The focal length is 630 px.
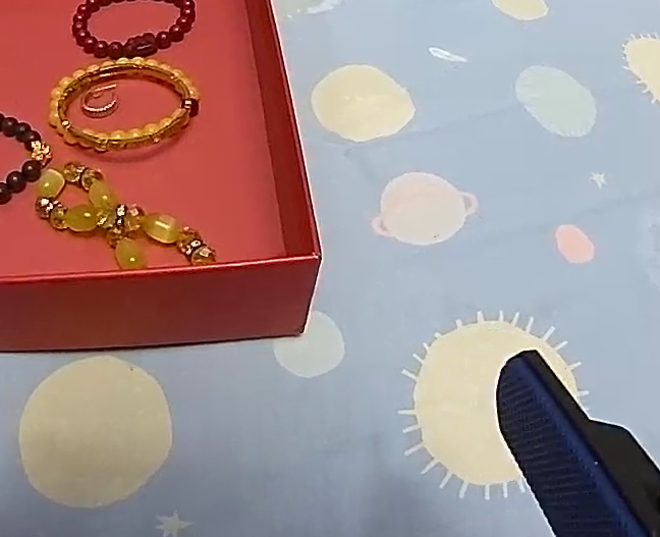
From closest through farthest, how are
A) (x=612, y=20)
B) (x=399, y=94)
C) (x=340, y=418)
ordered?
1. (x=340, y=418)
2. (x=399, y=94)
3. (x=612, y=20)

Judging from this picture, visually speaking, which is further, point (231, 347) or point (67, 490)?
point (231, 347)

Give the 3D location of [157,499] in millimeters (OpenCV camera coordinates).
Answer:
(-52, 74, 186)

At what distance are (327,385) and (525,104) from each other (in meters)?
0.173

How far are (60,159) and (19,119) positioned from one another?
0.036 m

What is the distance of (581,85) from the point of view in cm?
30.7

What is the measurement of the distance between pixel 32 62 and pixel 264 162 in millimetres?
135

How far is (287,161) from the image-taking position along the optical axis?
215 millimetres

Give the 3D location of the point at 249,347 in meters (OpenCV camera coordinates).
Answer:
(-0.028, 0.028, 0.218)

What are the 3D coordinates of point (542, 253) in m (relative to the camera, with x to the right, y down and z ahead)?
(0.087, -0.005, 0.249)

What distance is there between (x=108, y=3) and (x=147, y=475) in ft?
0.812

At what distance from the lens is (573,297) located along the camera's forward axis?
239 mm

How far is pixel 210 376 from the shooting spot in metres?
0.210

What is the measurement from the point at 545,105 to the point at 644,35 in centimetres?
11.8

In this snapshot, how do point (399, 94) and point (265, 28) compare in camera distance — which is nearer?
point (265, 28)

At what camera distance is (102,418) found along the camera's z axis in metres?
0.197

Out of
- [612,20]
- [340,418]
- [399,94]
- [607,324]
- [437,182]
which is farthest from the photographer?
[612,20]

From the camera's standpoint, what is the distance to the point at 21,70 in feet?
0.899

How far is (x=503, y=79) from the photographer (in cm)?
30.1

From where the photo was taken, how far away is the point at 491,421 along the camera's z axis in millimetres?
211

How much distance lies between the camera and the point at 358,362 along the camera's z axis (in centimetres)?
21.8

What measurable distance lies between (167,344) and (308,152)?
10.4 centimetres
